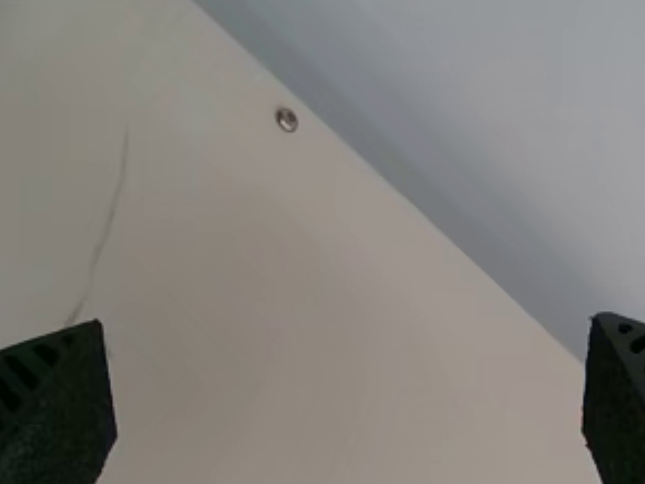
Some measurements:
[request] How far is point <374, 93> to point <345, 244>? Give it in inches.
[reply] ~4 inches
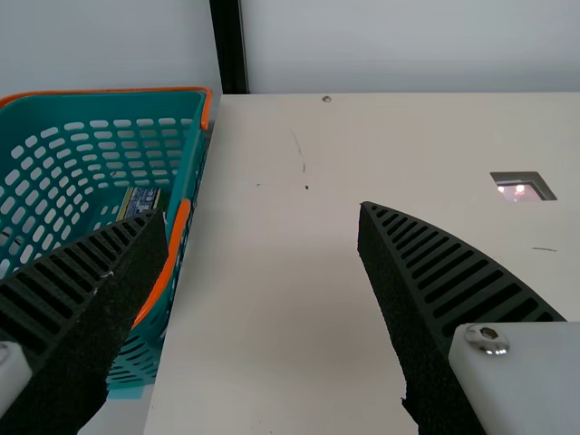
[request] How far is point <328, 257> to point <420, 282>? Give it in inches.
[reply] ~11 inches
